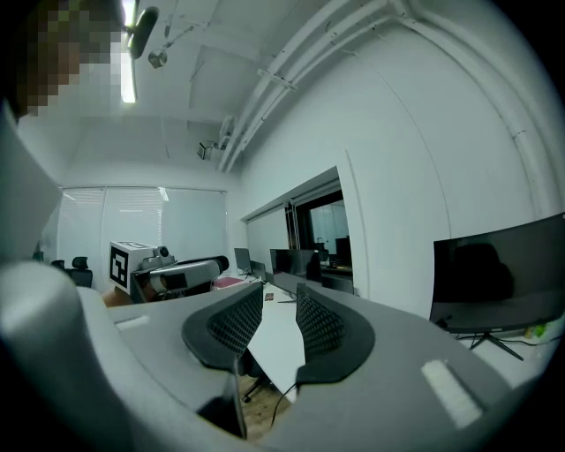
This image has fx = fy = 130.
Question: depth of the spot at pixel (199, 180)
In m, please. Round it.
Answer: 2.3 metres

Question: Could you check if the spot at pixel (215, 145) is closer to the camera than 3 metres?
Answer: Yes

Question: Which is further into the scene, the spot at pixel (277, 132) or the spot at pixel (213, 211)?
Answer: The spot at pixel (213, 211)

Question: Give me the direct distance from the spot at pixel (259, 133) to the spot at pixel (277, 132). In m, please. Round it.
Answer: 0.7 metres

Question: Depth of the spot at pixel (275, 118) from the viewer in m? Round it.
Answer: 1.6 metres

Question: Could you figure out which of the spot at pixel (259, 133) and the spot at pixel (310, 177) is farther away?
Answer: The spot at pixel (259, 133)

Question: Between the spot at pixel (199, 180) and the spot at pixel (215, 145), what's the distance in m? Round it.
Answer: 0.8 metres

